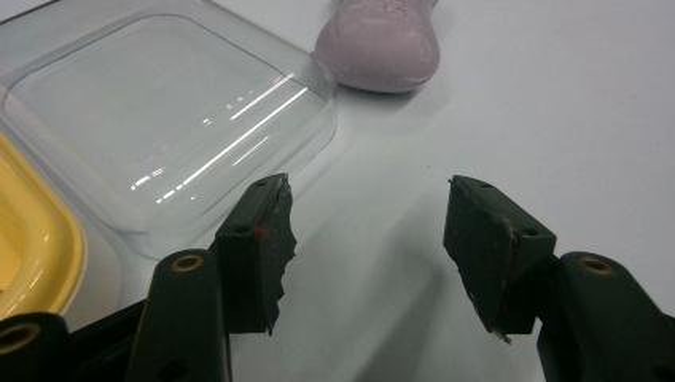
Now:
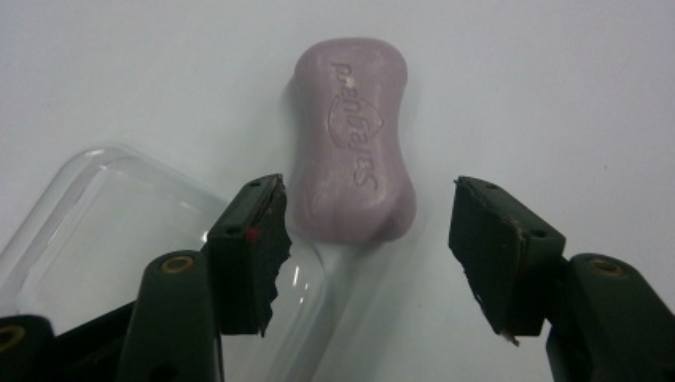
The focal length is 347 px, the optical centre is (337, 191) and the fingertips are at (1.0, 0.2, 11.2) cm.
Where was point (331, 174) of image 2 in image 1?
[364, 2]
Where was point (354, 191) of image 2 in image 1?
[383, 15]
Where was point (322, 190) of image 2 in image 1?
[352, 10]
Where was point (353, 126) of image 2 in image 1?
out of view
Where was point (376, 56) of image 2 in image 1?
out of view
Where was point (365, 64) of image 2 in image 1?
out of view
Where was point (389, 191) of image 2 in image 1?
[416, 23]
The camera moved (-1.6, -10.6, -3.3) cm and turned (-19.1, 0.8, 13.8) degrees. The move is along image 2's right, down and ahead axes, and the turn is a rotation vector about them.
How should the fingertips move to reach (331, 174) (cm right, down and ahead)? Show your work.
In image 1: (364, 2)
Lens distortion: small
Corrected for the turn = (364, 2) rotated by (19.1, -0.8, -13.8) degrees = (290, -190)
Disparity in y = -190 − 174 = -364 px
Pixels from centre = -190 − 191 = -381 px
Depth = (focal length × move down − pixels from centre × move ahead) / disparity = (347 × (-10.6) − (-381) × (-3.3)) / (-364) = (-3678.2 − 1257.3) / (-364) = -4935.5 / (-364) = 13.6 cm
Right of the camera = (x − centre x) × depth / focal length = (331 − 337) × 13.6 / 347 = -0.2 cm
Down from the camera = (y − centre y) × depth / focal length = (174 − 191) × 13.6 / 347 = -0.7 cm
Offset = (right, down, depth) − fingertips = (-0.2, -0.7, 13.6) − (1.0, 0.2, 11.2) = (-1.2, -0.9, 2.4) cm
Would the fingertips close on that exact spot? no
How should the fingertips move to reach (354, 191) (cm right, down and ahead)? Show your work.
In image 1: (383, 15)
Lens distortion: small
Corrected for the turn = (383, 15) rotated by (19.1, -0.8, -13.8) degrees = (318, -175)
Disparity in y = -175 − 191 = -366 px
Pixels from centre = -175 − 191 = -366 px
Depth = (focal length × move down − pixels from centre × move ahead) / disparity = (347 × (-10.6) − (-366) × (-3.3)) / (-366) = (-3678.2 − 1207.8) / (-366) = -4886 / (-366) = 13.3 cm
Right of the camera = (x − centre x) × depth / focal length = (354 − 337) × 13.3 / 347 = 0.7 cm
Down from the camera = (y − centre y) × depth / focal length = (191 − 191) × 13.3 / 347 = 0.0 cm
Offset = (right, down, depth) − fingertips = (0.7, 0.0, 13.3) − (1.0, 0.2, 11.2) = (-0.3, -0.2, 2.1) cm
Would the fingertips close on that exact spot? no
